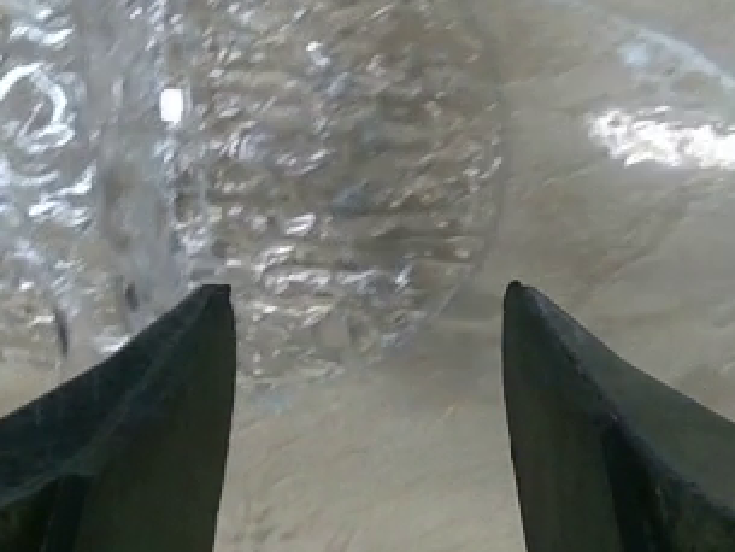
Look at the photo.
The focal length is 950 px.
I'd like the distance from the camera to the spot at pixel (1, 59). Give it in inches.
About 7.8in.

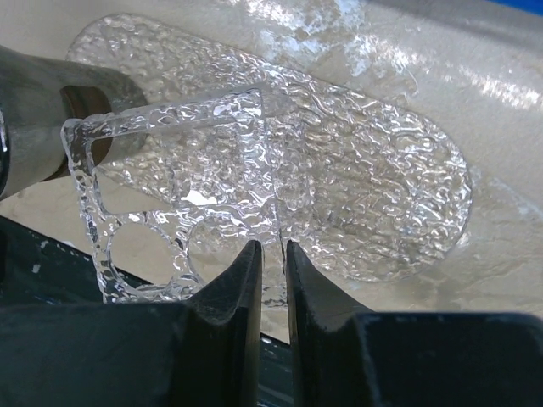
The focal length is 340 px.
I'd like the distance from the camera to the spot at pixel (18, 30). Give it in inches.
About 9.4in.

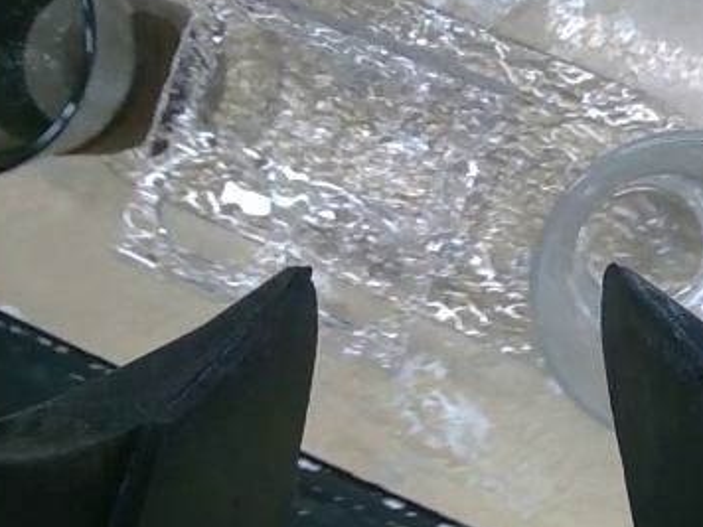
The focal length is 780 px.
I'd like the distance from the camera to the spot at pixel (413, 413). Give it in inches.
About 13.0in.

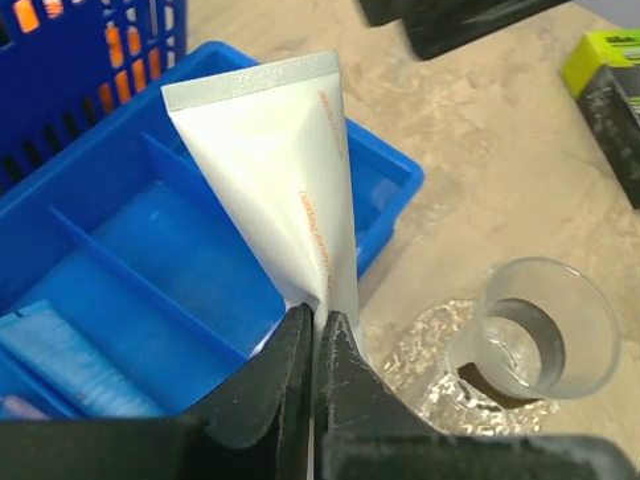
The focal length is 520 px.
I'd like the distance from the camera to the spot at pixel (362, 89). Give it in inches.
About 19.8in.

